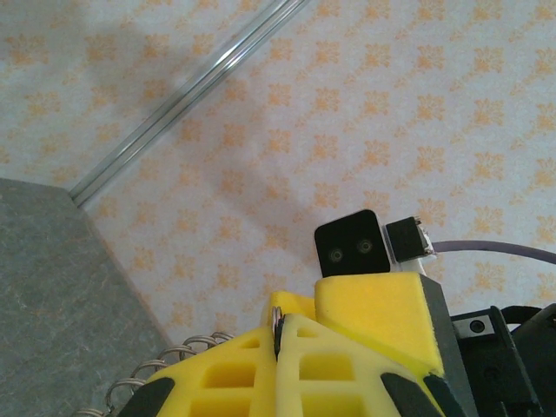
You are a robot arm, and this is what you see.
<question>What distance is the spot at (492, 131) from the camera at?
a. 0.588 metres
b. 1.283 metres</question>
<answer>a</answer>
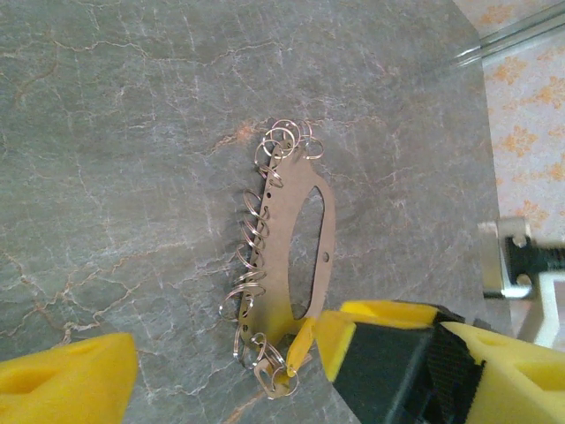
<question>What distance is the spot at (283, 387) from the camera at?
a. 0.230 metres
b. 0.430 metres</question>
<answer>a</answer>
